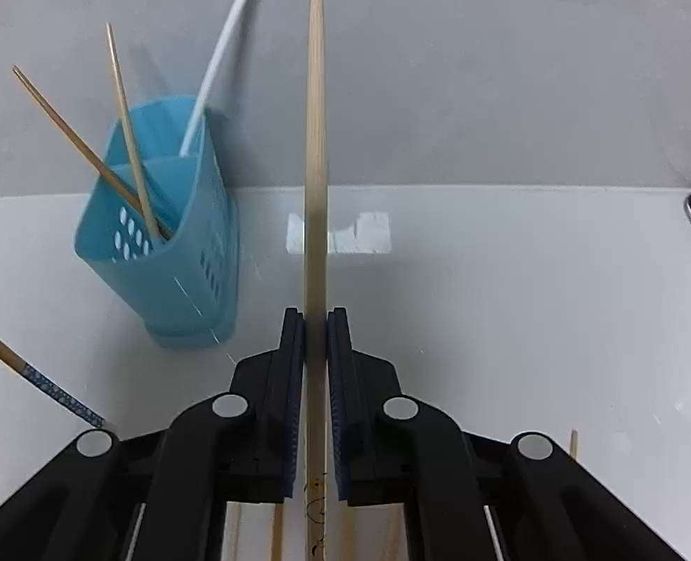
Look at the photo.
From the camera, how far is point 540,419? 29.8cm.
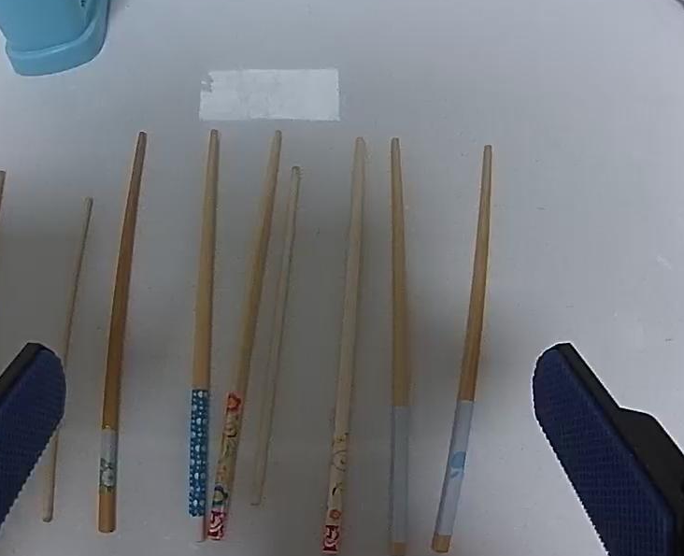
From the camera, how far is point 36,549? 24.9cm.
